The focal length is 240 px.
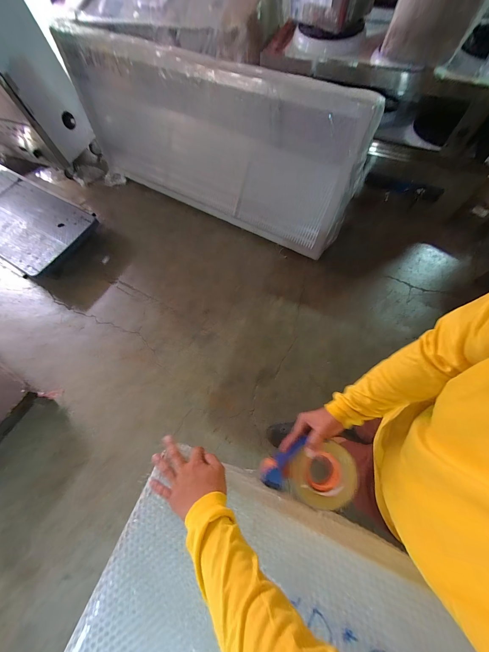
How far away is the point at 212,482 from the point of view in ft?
1.301

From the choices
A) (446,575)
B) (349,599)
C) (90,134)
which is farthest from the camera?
(90,134)

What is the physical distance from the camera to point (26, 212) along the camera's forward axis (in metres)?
1.714

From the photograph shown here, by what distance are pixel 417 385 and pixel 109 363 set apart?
1526 mm

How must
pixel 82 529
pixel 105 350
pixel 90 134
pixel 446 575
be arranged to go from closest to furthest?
1. pixel 446 575
2. pixel 82 529
3. pixel 105 350
4. pixel 90 134

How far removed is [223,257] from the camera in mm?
1648

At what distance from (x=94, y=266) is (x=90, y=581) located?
5.650 feet

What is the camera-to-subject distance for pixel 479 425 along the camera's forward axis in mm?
255

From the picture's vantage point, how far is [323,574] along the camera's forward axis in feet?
1.262

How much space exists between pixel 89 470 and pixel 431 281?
89.97 inches

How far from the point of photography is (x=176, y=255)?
170.1cm

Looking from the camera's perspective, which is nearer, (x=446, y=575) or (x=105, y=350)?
(x=446, y=575)

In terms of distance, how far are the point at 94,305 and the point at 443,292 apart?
2.253m

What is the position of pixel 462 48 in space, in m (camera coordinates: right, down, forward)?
(1.071, -1.365, 1.159)

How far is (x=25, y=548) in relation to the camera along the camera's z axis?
3.676 ft

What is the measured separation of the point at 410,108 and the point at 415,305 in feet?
4.232

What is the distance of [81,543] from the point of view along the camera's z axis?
111.0 centimetres

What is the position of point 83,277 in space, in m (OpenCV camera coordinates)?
(-1.124, -0.338, 1.641)

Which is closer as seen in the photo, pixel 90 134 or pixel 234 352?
pixel 234 352

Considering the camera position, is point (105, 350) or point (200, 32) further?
point (200, 32)

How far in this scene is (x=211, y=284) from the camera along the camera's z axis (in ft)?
5.307

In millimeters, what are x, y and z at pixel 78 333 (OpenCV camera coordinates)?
(-1075, 51, 1525)

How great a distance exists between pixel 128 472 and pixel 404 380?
1347mm
